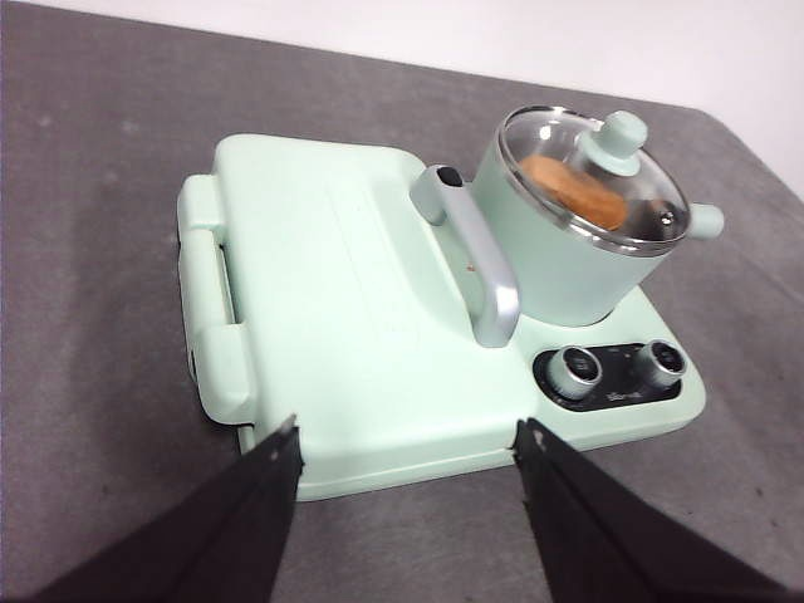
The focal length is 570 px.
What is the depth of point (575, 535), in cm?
8.9
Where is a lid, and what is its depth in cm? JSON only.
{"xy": [591, 170], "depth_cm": 40.9}
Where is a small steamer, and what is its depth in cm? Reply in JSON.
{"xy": [553, 258], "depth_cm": 39.1}
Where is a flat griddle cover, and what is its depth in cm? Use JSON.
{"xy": [341, 289], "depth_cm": 34.2}
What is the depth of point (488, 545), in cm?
36.4
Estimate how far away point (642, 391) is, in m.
0.415
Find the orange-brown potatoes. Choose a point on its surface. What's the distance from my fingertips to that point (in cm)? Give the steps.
Where the fingertips would meet: at (416, 439), depth ~ 12.3 cm
Orange-brown potatoes: at (572, 189), depth ~ 41.2 cm
Forward = object depth - fingertip depth = 41.2 - 12.3 = 28.9 cm
Right of the fingertips ~ 11.5 cm
Down from the fingertips ~ -11.1 cm
Total distance = sqrt(forward**2 + right**2 + down**2) = sqrt(28.9**2 + 11.5**2 + (-11.1)**2) = 33.0 cm
